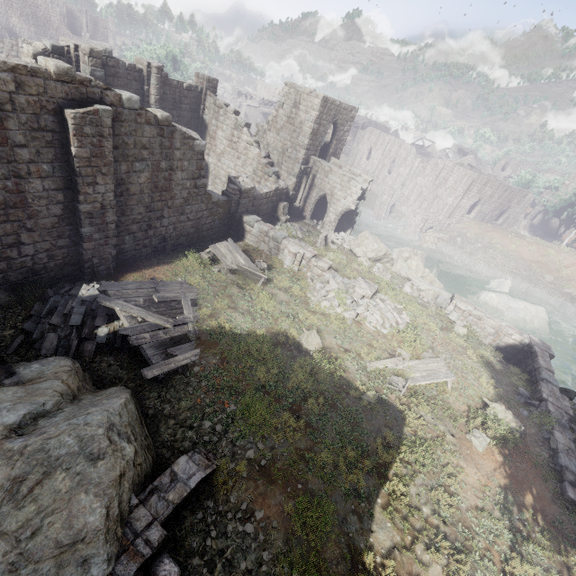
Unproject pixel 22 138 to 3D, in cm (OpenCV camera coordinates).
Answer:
(-791, -446, 857)

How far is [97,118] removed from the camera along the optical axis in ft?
31.2

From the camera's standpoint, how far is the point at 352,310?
601 inches

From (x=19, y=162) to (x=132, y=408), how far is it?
27.0ft

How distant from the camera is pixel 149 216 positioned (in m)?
13.8

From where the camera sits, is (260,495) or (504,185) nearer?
(260,495)

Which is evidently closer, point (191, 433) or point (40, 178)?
point (191, 433)

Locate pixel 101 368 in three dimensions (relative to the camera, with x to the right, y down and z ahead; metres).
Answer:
(-5.97, 2.58, 9.21)

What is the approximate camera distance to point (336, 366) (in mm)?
11367

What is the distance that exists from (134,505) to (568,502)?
13.1 m

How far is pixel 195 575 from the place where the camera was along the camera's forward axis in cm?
592

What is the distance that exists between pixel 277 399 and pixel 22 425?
6.57 m

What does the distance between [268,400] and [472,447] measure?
7518 mm

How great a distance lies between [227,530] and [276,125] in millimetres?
28126

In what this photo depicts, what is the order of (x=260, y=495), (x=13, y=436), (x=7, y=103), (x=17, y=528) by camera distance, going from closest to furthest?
(x=17, y=528) → (x=13, y=436) → (x=260, y=495) → (x=7, y=103)

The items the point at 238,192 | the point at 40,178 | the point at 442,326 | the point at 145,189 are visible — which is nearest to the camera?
the point at 40,178

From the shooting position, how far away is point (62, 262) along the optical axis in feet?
38.0

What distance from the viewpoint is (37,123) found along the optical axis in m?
8.68

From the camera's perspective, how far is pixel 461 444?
1028 cm

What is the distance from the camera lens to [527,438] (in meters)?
11.3

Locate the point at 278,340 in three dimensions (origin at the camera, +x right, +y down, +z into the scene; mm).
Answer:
(-406, 2259, 12359)

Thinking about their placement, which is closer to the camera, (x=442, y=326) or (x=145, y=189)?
(x=145, y=189)

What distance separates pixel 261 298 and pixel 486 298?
25634 millimetres
